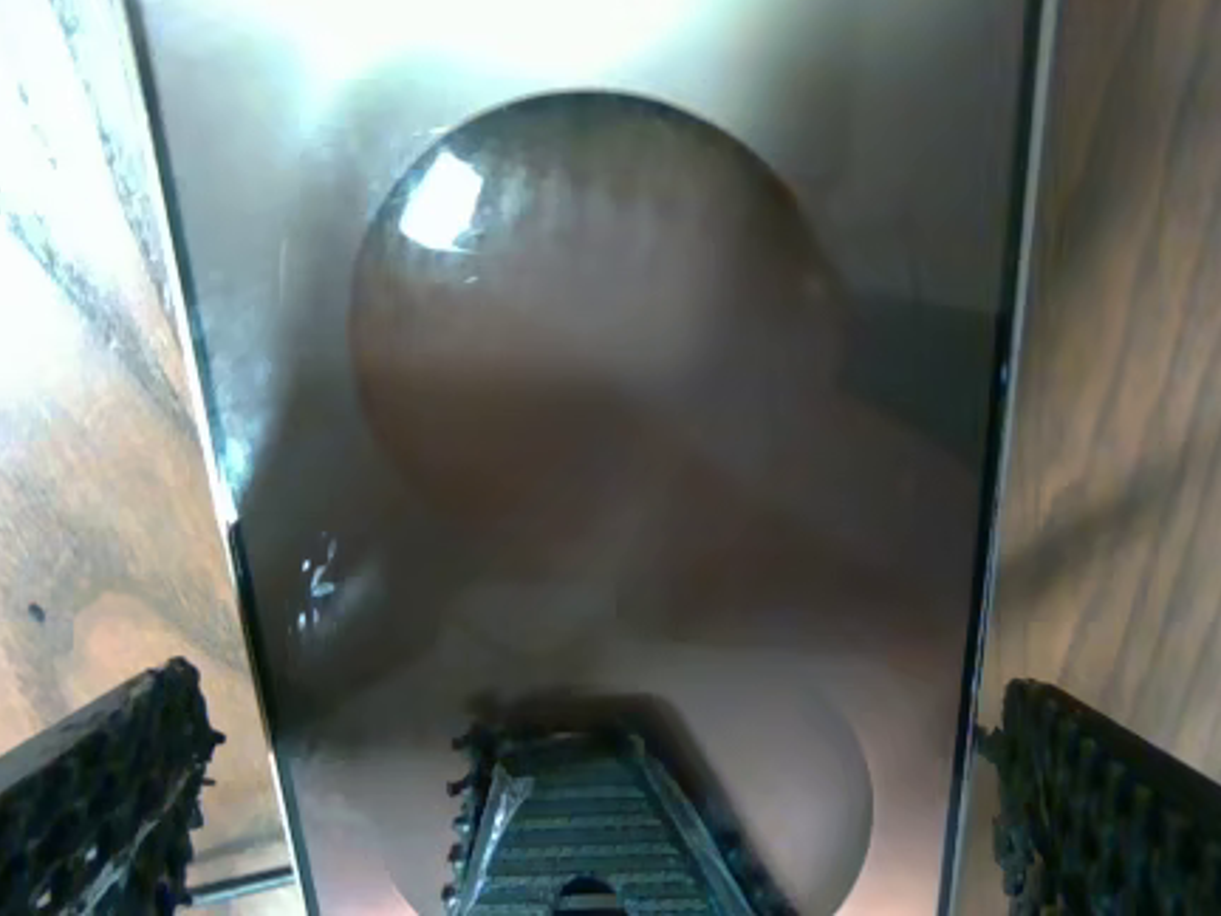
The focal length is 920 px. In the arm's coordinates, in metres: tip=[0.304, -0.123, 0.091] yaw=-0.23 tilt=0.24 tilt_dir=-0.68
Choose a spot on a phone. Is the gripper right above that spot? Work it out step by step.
Phone: pixel (589, 323)
Going straight down, the gripper lands at: (613, 733)
Offset right in the image ≈ 0.016 m (as if seen from straight overhead; perspective puts the point's pixel left of the landing spot)
Offset up in the image ≈ -0.004 m
Image right, in the arm's axes = (cos(yaw), sin(yaw)) = (cos(-0.23), sin(-0.23)) = (0.974, -0.228)
Image up, in the arm's axes = (-sin(yaw), cos(yaw)) = (0.228, 0.974)
Move = offset right × image right + offset up × image up = 0.016 × (0.974, -0.228) + (-0.004) × (0.228, 0.974) = (0.015, -0.008) m
New position = tip + move = (0.304, -0.123) + (0.015, -0.008) = (0.319, -0.131) m
Length of the move = √(0.015² + (-0.008)²) = 0.017 m
Lined up (within 0.02 m)? 0.017 < 0.02, so yes
